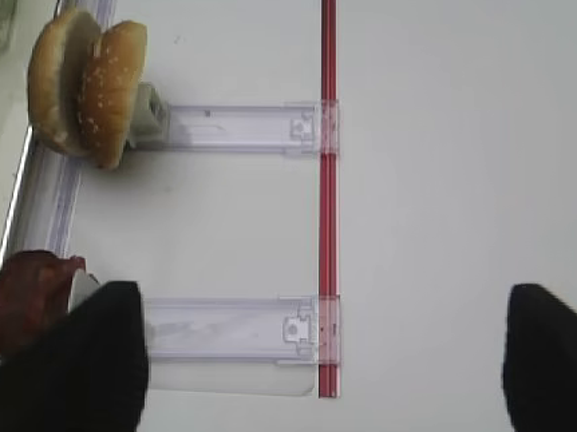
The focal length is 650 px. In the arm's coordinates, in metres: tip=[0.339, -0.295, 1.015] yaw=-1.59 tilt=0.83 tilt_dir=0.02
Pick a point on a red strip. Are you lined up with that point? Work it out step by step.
Red strip: at (330, 387)
Where the gripper would land if lowered vertically: (339, 427)
Error right in the image ≈ -0.005 m
Error up in the image ≈ 0.021 m
Image right, in the arm's axes = (cos(yaw), sin(yaw)) = (cos(-1.59), sin(-1.59)) = (-0.019, -1.000)
Image up, in the arm's axes = (-sin(yaw), cos(yaw)) = (1.000, -0.019)
Move = error right * image right + error up * image up = -0.005 * (-0.019, -1.000) + 0.021 * (1.000, -0.019) = (0.021, 0.005) m
Goal = tip + move = (0.339, -0.295) + (0.021, 0.005) = (0.360, -0.290) m
Distance to move = sqrt(0.021^2 + 0.005^2) = 0.022 m
Lined up (within 0.02 m)? 0.022 >= 0.02, so no
